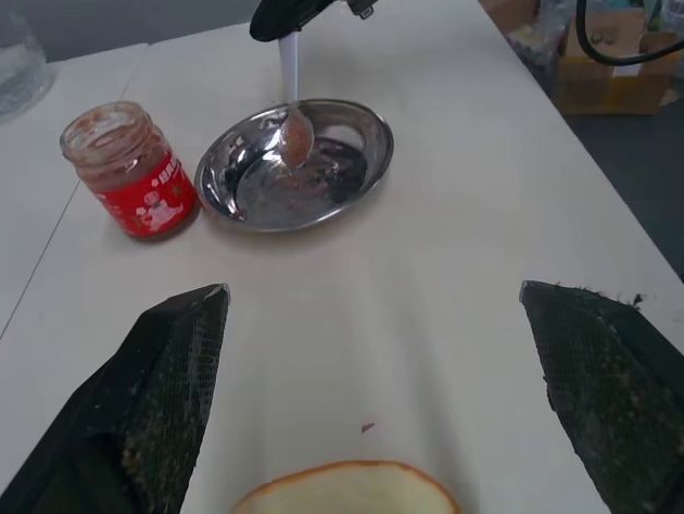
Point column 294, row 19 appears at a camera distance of 0.30 m.
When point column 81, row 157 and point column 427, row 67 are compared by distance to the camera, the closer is point column 81, row 157.
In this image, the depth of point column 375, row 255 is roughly 0.26 m.
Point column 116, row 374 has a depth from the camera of 0.06 m.
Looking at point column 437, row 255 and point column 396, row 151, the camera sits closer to point column 437, row 255.
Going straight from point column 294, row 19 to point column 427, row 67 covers 0.14 m.
